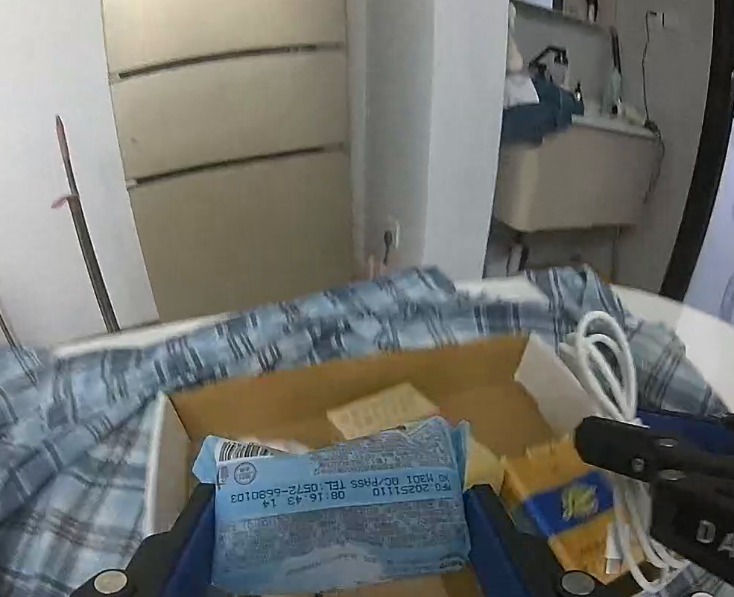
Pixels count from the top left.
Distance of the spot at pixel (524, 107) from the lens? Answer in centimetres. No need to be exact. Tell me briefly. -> Roughly 124 cm.
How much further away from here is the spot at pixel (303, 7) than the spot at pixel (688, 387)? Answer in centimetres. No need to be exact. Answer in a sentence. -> The spot at pixel (303, 7) is farther by 60 cm.
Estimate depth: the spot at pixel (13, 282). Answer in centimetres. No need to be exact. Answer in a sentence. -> That's 128 cm.
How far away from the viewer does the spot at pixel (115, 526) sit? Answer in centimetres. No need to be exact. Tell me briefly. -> Somewhere near 20 cm.
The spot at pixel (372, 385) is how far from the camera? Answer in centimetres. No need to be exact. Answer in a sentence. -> I'd say 27 cm.
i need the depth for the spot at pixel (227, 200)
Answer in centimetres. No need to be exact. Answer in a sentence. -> I'd say 101 cm.
